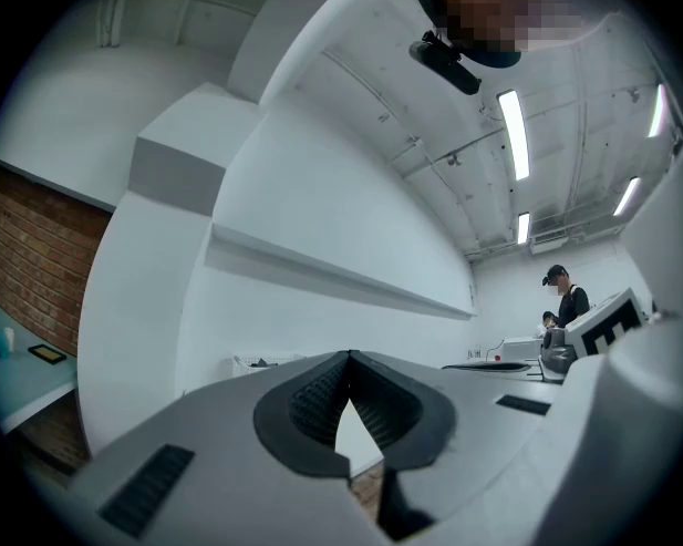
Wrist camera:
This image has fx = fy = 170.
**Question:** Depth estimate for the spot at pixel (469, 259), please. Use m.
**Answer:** Roughly 3.855 m.

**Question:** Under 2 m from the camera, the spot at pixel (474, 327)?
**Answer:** nope

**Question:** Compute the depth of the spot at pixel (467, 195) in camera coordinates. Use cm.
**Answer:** Around 216.5 cm.

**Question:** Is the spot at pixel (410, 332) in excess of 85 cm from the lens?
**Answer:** yep

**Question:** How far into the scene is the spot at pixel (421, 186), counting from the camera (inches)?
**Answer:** Approximately 82.3 in.

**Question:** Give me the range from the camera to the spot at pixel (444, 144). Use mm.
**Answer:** Roughly 1469 mm.

